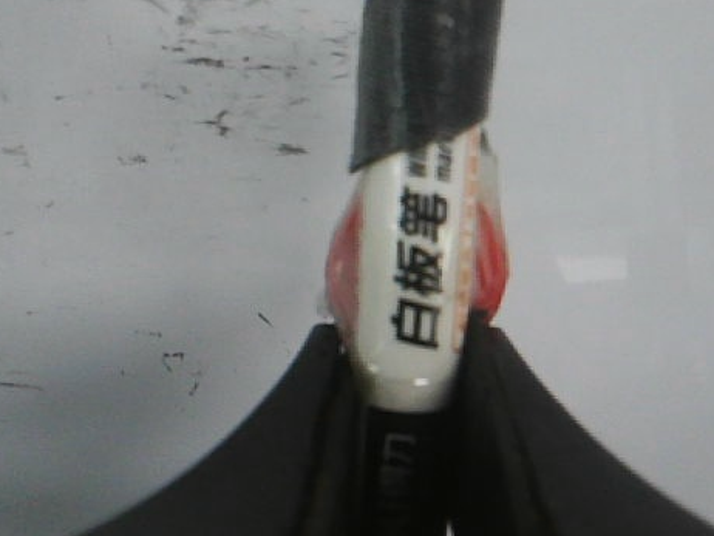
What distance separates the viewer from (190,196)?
20.6 centimetres

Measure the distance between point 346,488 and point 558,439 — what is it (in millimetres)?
25

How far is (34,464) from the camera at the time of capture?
258mm

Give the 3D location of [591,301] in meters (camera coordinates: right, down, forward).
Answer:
(0.073, 0.011, 0.233)

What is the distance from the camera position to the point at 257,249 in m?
0.216

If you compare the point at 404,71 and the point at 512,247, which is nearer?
the point at 404,71

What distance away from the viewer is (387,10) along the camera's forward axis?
0.094m

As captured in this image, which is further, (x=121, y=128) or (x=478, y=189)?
(x=121, y=128)

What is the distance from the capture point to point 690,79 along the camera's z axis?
0.635 ft

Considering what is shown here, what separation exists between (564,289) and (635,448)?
79 mm

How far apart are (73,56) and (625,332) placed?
0.178 metres

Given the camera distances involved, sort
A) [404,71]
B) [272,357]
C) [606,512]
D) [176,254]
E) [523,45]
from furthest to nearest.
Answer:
[272,357] > [176,254] > [523,45] > [404,71] > [606,512]

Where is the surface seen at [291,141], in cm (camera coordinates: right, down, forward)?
(-1.7, -3.3, 19.9)

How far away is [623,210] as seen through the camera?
21.5cm

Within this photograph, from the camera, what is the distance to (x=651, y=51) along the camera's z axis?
7.44 inches

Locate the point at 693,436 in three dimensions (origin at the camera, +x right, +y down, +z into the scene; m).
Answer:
(0.119, 0.060, 0.268)

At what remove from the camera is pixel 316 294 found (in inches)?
8.91

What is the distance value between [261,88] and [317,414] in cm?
11.7

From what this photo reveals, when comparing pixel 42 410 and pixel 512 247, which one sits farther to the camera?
pixel 42 410

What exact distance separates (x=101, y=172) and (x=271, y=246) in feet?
0.159

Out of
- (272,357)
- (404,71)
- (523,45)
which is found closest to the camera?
(404,71)

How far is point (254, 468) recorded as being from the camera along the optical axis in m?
0.081

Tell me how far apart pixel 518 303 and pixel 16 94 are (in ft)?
0.488
